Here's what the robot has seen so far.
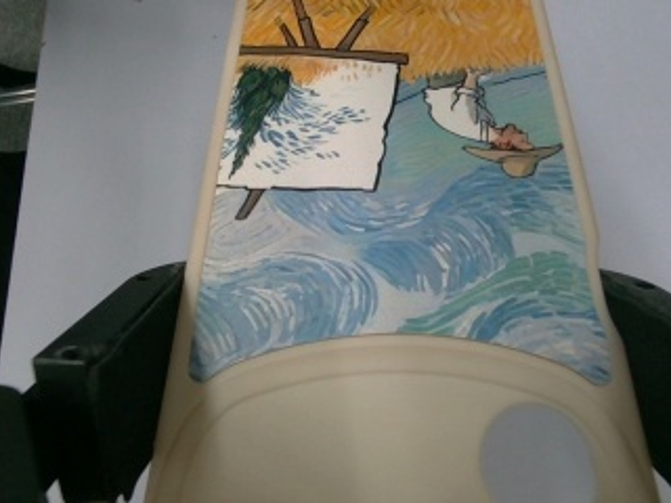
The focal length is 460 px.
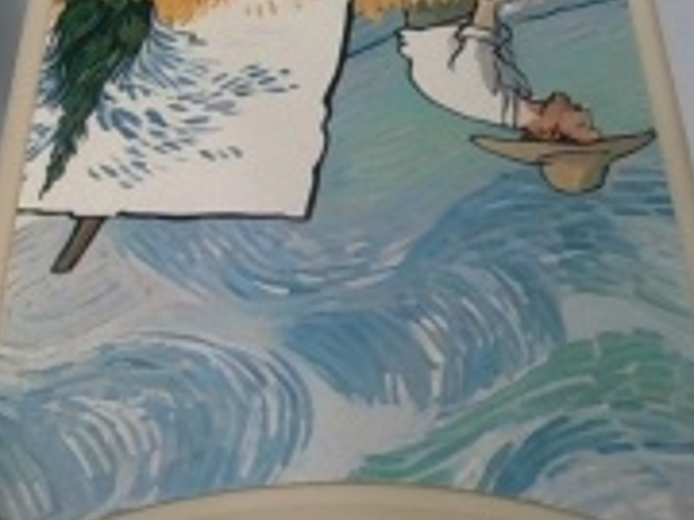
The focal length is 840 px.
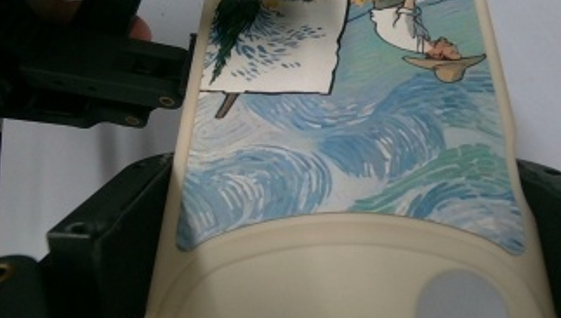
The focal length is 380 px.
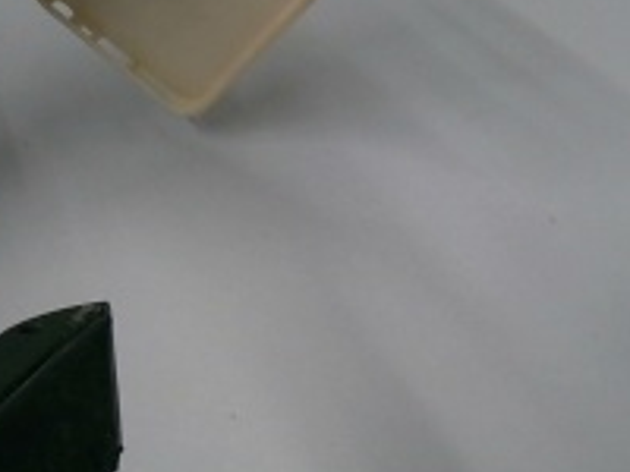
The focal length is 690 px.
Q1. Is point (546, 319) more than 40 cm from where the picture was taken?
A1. No.

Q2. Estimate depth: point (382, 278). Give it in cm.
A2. 23.6

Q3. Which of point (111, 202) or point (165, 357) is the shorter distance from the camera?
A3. point (165, 357)

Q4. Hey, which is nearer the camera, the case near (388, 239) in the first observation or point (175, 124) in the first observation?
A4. case near (388, 239) in the first observation

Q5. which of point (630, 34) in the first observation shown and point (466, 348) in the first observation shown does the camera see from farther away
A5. point (630, 34) in the first observation shown

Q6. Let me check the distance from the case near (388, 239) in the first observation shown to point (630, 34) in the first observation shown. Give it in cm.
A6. 26.4

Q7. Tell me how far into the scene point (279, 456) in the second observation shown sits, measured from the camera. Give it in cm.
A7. 7.0

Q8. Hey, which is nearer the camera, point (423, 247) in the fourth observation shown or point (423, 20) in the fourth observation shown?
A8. point (423, 247) in the fourth observation shown

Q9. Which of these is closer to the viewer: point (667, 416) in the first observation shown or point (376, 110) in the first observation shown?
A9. point (667, 416) in the first observation shown

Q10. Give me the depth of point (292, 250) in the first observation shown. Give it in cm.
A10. 7.6

